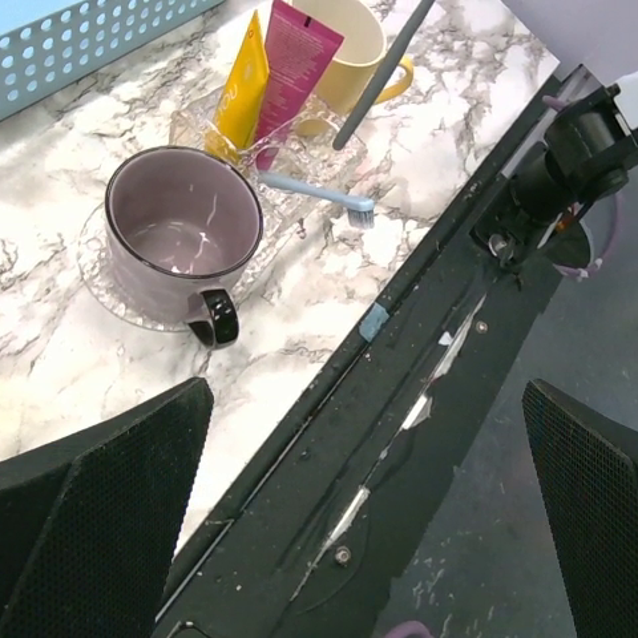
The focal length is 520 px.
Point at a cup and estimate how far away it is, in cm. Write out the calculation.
Location: (182, 213)
Edges: (158, 321), (199, 150)
Apparent span = sqrt((199 - 158)^2 + (321 - 150)^2) = 176 px
Physical span: about 11.4 cm
Distance = focal length * physical span / apparent span = 520 * 11.4 / 176 = 33.7 cm
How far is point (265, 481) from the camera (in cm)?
36.4
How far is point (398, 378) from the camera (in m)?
0.441
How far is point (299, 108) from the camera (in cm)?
36.3
